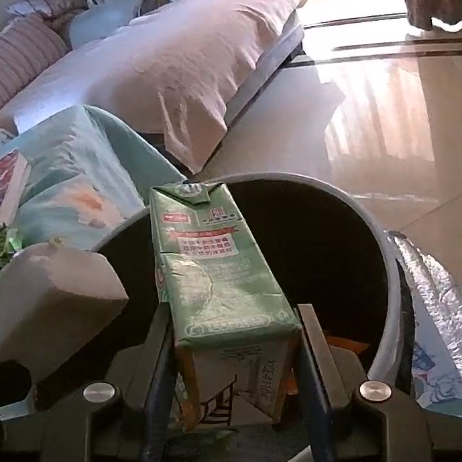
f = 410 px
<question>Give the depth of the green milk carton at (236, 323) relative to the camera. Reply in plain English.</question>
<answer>Approximately 102 mm.</answer>
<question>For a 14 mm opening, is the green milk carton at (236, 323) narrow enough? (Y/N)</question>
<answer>N</answer>
